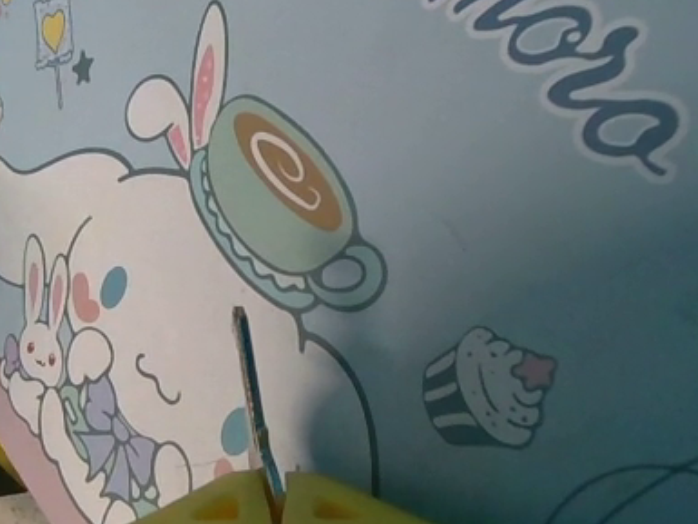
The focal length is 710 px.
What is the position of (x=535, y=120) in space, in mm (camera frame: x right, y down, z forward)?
(21, -16, 84)

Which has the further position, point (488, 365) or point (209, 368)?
point (209, 368)

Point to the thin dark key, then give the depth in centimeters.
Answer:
(252,407), 9.8 centimeters

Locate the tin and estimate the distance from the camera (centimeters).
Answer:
(557, 278), 8.2 centimeters

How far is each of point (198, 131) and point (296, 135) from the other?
1.9 cm

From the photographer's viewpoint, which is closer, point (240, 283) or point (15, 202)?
point (240, 283)

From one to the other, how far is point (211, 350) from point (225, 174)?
27 millimetres

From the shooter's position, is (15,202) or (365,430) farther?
(15,202)

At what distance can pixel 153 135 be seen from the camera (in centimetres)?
11.5

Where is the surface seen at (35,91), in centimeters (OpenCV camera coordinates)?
(-6.1, -3.3, 13.1)

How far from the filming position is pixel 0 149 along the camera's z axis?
0.447ft

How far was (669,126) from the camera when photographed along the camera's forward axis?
7.7cm

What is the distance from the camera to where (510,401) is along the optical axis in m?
0.085

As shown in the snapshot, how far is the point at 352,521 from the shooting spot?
3.06 inches

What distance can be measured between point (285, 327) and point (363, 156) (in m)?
0.026

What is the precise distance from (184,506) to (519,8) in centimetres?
6.9

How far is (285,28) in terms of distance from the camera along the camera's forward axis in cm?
10.1

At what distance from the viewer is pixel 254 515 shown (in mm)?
78

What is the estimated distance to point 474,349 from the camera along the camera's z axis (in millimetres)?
87
